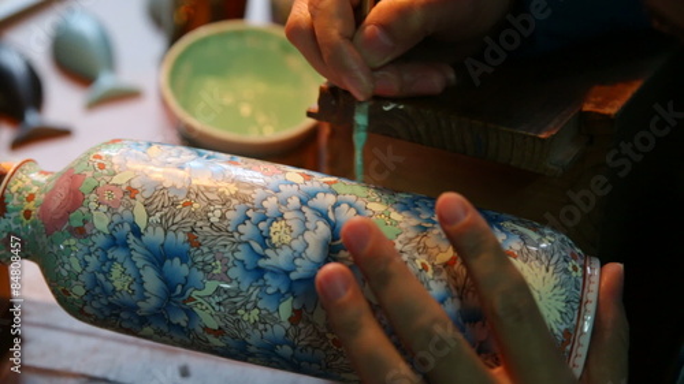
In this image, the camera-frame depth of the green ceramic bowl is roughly 79.3 cm.
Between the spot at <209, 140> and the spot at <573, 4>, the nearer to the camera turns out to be the spot at <573, 4>.
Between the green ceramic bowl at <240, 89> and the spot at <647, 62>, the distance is 28.8 cm.
